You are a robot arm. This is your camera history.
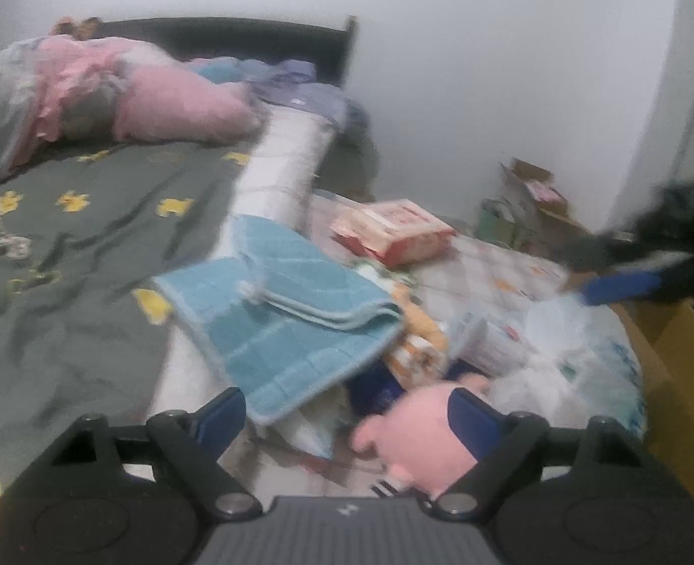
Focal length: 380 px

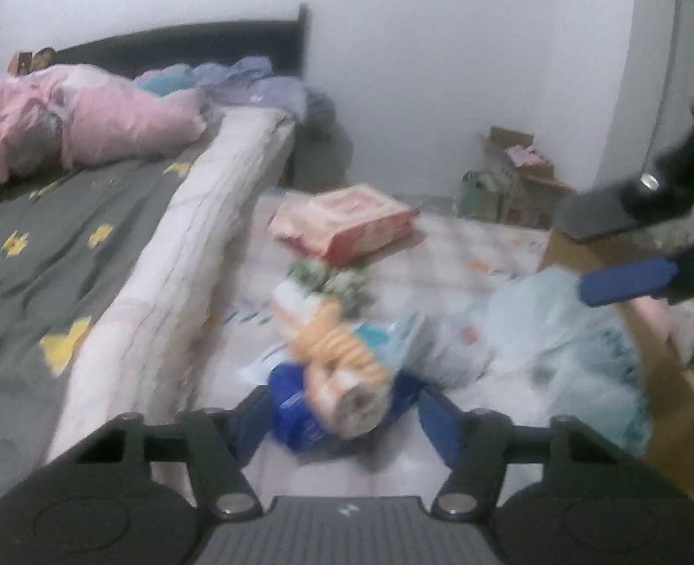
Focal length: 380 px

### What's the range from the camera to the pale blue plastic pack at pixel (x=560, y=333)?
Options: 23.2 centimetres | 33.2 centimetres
23.2 centimetres

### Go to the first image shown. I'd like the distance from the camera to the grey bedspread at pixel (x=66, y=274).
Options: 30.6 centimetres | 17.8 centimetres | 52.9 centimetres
30.6 centimetres

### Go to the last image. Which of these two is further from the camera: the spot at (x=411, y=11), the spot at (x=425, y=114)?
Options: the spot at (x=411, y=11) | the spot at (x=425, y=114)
the spot at (x=425, y=114)

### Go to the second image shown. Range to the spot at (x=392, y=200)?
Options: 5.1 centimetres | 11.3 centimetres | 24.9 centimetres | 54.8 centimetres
54.8 centimetres

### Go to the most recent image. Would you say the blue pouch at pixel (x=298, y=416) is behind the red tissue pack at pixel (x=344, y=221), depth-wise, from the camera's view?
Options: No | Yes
No

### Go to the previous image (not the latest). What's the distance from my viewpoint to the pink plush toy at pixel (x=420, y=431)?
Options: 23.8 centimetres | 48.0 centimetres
23.8 centimetres

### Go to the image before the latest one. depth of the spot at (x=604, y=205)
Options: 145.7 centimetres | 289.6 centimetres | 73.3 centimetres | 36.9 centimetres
145.7 centimetres

